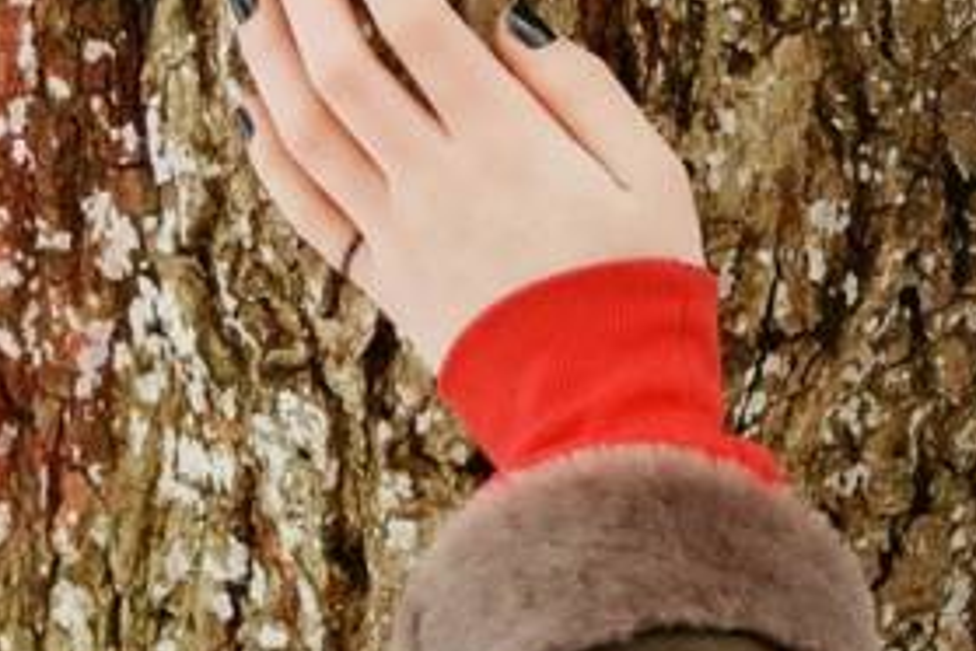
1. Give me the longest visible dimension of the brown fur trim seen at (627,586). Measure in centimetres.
12.0 centimetres
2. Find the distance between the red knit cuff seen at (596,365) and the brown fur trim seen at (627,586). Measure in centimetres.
6.1 centimetres
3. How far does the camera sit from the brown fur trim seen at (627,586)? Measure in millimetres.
578 millimetres
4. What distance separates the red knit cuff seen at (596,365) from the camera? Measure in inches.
23.9 inches
